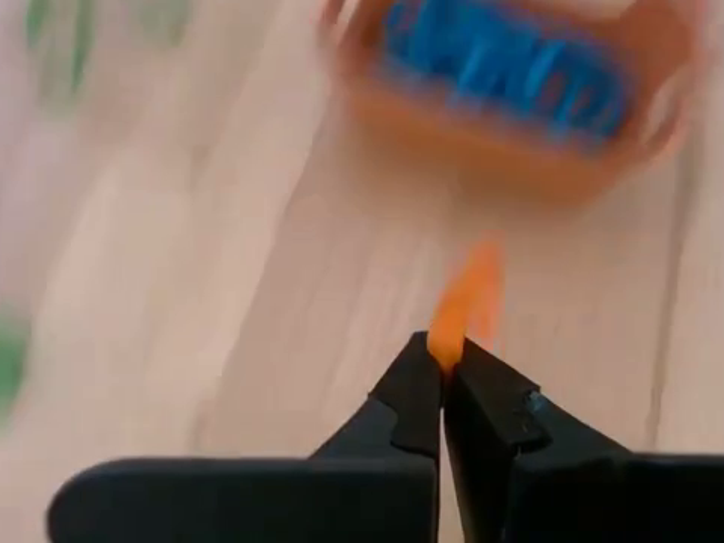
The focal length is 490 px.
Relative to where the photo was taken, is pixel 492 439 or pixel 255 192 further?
pixel 255 192

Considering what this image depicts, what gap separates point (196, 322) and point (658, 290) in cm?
21.9

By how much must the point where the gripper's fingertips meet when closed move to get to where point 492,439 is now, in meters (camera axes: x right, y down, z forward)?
(0.001, 0.003, -0.044)

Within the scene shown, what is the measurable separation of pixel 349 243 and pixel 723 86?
9.05 inches

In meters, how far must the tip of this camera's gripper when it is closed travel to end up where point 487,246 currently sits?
0.14

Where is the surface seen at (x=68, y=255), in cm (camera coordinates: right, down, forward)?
(-14.0, -0.7, 23.9)

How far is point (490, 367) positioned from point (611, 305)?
17.3 cm

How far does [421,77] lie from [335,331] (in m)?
0.12

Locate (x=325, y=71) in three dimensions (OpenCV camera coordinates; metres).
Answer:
(-0.020, -0.109, 0.269)

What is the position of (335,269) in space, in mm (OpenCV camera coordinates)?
(-12, -1, 234)

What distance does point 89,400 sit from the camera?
21.9cm

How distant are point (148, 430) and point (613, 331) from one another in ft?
0.70

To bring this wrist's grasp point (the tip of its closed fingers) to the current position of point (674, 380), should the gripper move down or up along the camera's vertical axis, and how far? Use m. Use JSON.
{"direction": "down", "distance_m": 0.030}

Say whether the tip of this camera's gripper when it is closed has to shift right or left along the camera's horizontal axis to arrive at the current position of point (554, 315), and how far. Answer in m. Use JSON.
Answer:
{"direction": "right", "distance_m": 0.074}

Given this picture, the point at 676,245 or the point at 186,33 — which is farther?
the point at 186,33

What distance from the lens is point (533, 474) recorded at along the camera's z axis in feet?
0.17

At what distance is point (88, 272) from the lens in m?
0.24

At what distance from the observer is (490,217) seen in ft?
0.79

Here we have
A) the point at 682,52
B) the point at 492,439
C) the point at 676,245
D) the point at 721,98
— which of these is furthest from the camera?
the point at 721,98

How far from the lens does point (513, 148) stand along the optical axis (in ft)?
0.63

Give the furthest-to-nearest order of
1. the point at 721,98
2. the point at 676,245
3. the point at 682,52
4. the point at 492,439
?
the point at 721,98, the point at 676,245, the point at 682,52, the point at 492,439

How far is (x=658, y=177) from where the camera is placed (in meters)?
0.25

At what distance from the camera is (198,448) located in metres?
0.21

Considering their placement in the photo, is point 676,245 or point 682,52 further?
point 676,245

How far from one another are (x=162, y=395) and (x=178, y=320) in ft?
0.11

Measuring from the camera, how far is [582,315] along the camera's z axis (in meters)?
0.23

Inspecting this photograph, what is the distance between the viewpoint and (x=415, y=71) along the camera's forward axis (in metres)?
0.23
